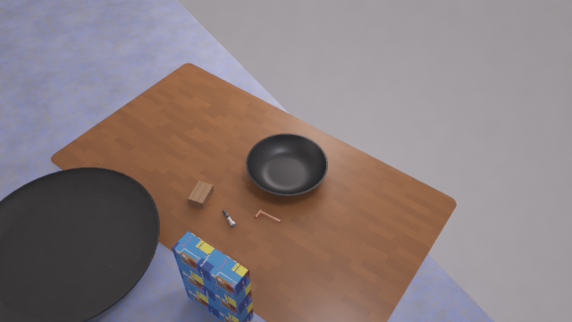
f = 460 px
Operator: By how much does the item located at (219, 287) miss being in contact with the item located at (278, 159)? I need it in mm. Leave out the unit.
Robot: 164
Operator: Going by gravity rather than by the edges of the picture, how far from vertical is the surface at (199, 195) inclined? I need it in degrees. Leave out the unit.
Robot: 89
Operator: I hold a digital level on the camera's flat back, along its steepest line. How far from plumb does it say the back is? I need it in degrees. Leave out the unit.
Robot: 49
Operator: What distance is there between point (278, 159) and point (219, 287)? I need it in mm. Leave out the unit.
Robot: 310
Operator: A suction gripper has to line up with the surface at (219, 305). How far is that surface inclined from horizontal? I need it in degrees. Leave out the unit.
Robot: 90
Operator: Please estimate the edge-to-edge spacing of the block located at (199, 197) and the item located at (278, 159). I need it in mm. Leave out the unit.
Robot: 58
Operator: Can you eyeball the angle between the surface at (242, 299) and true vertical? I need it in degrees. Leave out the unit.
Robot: 0
